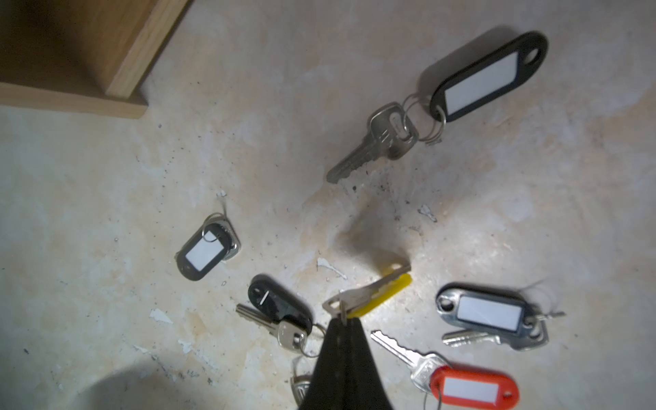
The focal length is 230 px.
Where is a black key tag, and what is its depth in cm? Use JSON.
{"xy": [509, 66], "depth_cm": 10.0}
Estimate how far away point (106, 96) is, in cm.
12.3
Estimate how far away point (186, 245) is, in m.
0.157
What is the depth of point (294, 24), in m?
0.119
